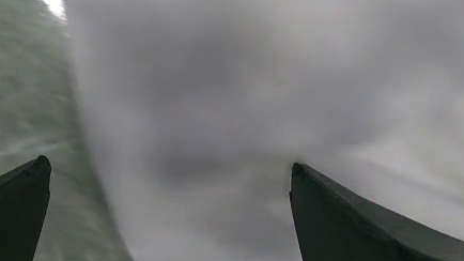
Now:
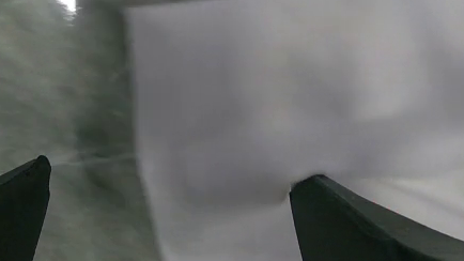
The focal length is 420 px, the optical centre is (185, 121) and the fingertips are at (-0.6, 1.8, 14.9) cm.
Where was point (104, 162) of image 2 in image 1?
[55, 147]
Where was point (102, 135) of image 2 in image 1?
[49, 121]
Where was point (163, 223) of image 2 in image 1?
[121, 206]
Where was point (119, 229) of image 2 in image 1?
[81, 215]
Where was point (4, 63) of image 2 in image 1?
out of view
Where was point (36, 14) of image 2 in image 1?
out of view
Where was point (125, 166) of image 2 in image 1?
[76, 151]
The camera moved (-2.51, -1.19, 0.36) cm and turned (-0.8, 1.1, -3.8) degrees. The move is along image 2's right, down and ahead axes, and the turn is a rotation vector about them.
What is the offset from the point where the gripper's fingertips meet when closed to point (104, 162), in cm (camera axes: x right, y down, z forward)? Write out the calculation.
In image 1: (55, 147)
Lens distortion: small
With the camera's turn undone = (55, 147) rotated by (0.8, -1.1, 3.8) degrees = (45, 132)
Parallax in x = 45 - 104 = -59 px
Pixels from centre = 45 - 185 = -140 px
Depth = (focal length × move right - pixels from centre × move ahead) / parallax = (420 × (-2.51) - (-140) × 0.36) / (-59) = (-1054.2 - (-50.4)) / (-59) = -1003.8 / (-59) = 17.0 cm
Right of the camera = (x - centre x) × depth / focal length = (104 - 185) × 17.0 / 420 = -3.3 cm
Down from the camera = (y - centre y) × depth / focal length = (162 - 121) × 17.0 / 420 = 1.7 cm
From the fingertips = (right, down, depth) - fingertips = (-3.3, 1.7, 17.0) - (-0.6, 1.8, 14.9) = (-2.7, -0.1, 2.1) cm
Is that point where the fingertips would close? maybe
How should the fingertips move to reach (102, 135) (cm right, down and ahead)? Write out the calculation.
In image 1: (49, 121)
Lens distortion: small
With the camera's turn undone = (49, 121) rotated by (0.8, -1.1, 3.8) degrees = (41, 106)
Parallax in x = 41 - 102 = -61 px
Pixels from centre = 41 - 185 = -144 px
Depth = (focal length × move right - pixels from centre × move ahead) / parallax = (420 × (-2.51) - (-144) × 0.36) / (-61) = (-1054.2 - (-51.84)) / (-61) = -1002.36 / (-61) = 16.4 cm
Right of the camera = (x - centre x) × depth / focal length = (102 - 185) × 16.4 / 420 = -3.2 cm
Down from the camera = (y - centre y) × depth / focal length = (135 - 121) × 16.4 / 420 = 0.5 cm
From the fingertips = (right, down, depth) - fingertips = (-3.2, 0.5, 16.4) - (-0.6, 1.8, 14.9) = (-2.6, -1.3, 1.5) cm
Is that point where the fingertips would close? no
